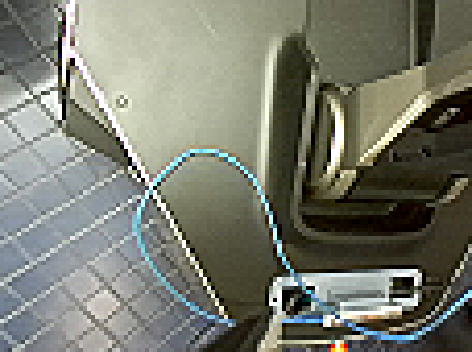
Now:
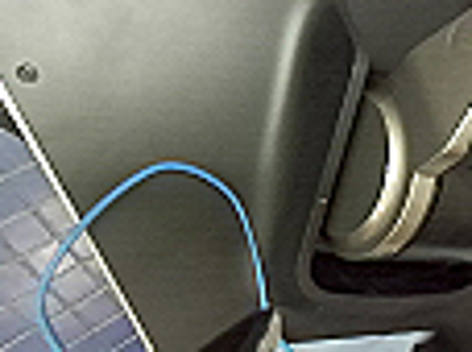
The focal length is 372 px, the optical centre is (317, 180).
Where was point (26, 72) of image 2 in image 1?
[122, 102]
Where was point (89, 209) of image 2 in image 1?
[160, 180]
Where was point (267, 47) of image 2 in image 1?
[256, 72]
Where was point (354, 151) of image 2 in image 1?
[318, 128]
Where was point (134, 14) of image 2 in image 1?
[176, 63]
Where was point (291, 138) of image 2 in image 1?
[279, 127]
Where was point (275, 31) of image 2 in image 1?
[260, 62]
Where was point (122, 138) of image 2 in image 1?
[175, 136]
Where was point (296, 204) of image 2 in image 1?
[287, 169]
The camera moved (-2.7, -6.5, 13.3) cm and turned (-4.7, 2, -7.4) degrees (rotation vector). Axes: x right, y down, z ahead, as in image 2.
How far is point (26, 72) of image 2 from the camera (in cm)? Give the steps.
In image 1: (122, 102)
Lens distortion: small
With the camera's turn undone = (122, 102) rotated by (4.7, -2, 7.4) degrees = (114, 41)
Disparity in x = 114 − 26 = 88 px
Pixels from centre = 114 − 317 = -203 px
Depth = (focal length × move right − pixels from centre × move ahead) ÷ disparity = (372 × (-2.7) − (-203) × 13.3) ÷ 88 = (-1004.4 − (-2699.9)) ÷ 88 = 1695.5 ÷ 88 = 19.3 cm
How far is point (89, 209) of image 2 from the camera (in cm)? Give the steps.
In image 1: (160, 180)
Lens distortion: small
With the camera's turn undone = (160, 180) rotated by (4.7, -2, 7.4) degrees = (147, 128)
Disparity in y = 128 − 209 = -81 px
Pixels from centre = 128 − 180 = -52 px
Depth = (focal length × move down − pixels from centre × move ahead) ÷ disparity = (372 × (-6.5) − (-52) × 13.3) ÷ (-81) = (-2418 − (-691.6)) ÷ (-81) = -1726.4 ÷ (-81) = 21.3 cm
